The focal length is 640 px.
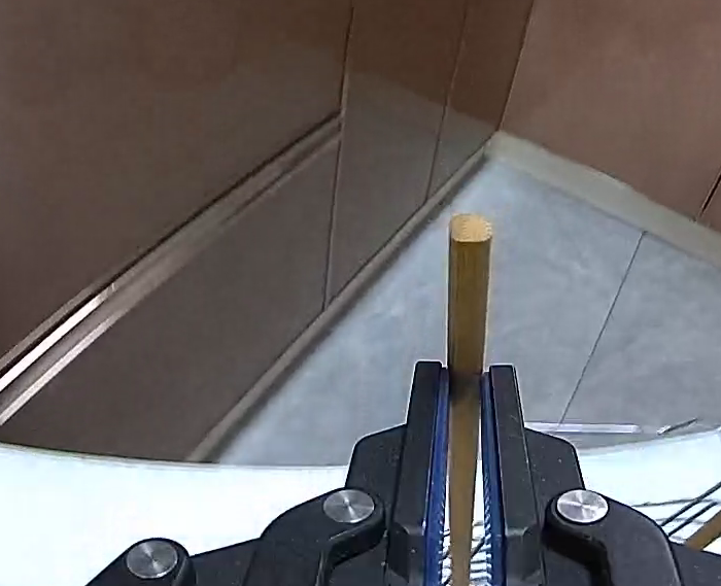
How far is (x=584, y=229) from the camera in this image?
1.196 metres

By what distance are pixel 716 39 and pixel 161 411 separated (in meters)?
0.991

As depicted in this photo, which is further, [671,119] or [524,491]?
[671,119]

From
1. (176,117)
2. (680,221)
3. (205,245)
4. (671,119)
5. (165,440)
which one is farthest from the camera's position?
(680,221)

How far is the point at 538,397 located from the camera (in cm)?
93.5

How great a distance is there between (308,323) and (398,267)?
0.877ft

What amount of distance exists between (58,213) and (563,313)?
861mm

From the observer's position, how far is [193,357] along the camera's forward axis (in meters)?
0.633

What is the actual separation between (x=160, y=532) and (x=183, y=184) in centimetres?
28.3

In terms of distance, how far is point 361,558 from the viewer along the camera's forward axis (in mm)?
77

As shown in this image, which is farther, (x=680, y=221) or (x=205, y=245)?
(x=680, y=221)

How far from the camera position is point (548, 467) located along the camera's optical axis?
91 millimetres

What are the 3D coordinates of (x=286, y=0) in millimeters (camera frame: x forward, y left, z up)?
(480, 66, 236)

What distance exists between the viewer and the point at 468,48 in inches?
34.72

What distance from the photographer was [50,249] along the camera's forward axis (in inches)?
15.76

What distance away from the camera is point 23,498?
310 millimetres

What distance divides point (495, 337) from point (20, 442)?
0.751 meters

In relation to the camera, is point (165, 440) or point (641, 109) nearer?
point (165, 440)

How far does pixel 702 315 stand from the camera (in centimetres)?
106.0

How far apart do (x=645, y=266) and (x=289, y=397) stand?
719mm

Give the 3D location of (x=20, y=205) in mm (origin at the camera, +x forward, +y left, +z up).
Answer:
(357, 216, 47)

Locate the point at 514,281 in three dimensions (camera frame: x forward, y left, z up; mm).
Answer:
(1093, -269, 18)

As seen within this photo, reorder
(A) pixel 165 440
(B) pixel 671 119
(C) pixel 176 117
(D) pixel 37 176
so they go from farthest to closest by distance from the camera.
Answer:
1. (B) pixel 671 119
2. (A) pixel 165 440
3. (C) pixel 176 117
4. (D) pixel 37 176
